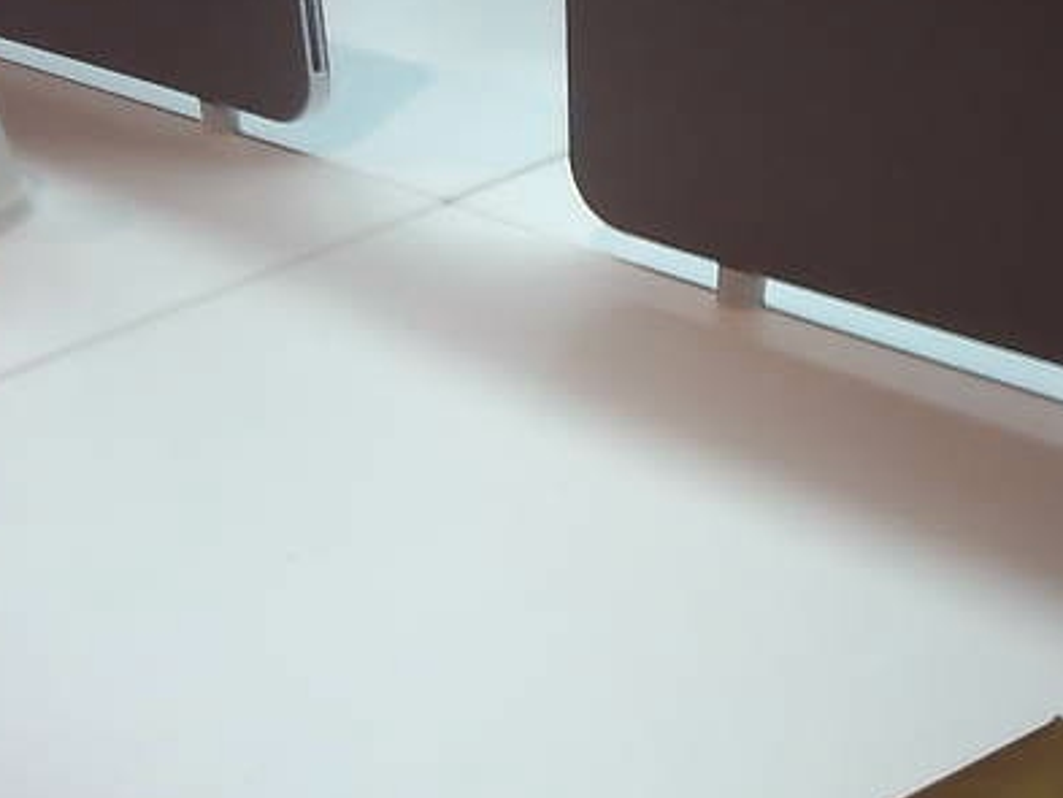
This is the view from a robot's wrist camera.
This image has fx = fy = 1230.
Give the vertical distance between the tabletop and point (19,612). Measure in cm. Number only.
0.0
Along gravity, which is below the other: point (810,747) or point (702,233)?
point (810,747)
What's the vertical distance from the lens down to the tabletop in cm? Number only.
25.6
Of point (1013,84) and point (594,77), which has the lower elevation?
point (594,77)
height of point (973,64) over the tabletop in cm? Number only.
13.2
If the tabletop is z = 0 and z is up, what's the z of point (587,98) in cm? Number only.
8.4
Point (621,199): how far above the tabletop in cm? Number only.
3.9
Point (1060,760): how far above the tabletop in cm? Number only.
5.9
